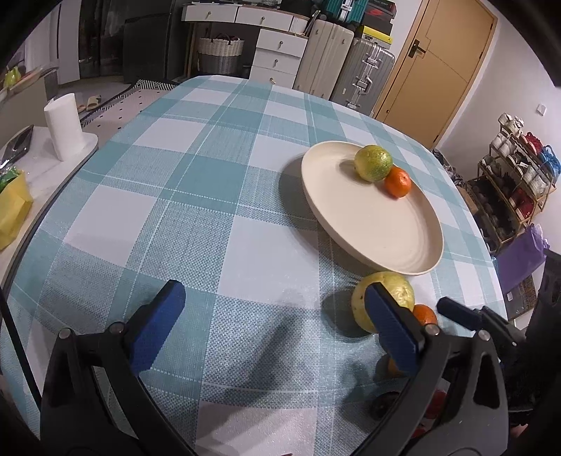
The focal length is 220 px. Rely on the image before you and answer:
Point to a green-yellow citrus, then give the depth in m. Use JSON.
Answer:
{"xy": [372, 163], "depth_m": 0.236}

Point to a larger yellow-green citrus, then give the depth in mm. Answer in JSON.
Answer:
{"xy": [400, 291], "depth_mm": 121}

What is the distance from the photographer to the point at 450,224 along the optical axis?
282 mm

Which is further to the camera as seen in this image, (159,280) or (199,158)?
(199,158)

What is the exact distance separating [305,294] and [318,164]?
0.495 feet

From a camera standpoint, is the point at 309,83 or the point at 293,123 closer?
the point at 293,123

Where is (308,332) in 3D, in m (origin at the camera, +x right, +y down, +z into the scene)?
(0.024, 0.081, 0.137)

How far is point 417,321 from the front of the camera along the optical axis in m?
0.071

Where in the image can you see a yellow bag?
(12, 207)

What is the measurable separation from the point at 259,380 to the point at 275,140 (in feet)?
0.883

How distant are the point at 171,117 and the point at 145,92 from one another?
155.1cm

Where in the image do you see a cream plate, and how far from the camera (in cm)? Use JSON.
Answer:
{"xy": [386, 239], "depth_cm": 21.1}

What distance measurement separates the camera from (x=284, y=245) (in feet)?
0.587

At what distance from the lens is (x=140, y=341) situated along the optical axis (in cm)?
6.1

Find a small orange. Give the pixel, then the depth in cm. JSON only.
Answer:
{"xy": [398, 181], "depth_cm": 24.4}

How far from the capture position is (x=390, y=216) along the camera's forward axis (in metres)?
0.236

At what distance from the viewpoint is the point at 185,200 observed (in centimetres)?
18.2

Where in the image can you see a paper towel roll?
(63, 126)

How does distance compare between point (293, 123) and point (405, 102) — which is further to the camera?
point (405, 102)

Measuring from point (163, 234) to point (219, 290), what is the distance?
0.065 m

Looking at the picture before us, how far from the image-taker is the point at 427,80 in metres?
1.424

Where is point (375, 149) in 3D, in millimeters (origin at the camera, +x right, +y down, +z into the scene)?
(125, -88, 239)

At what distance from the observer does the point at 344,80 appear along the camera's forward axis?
1293 millimetres
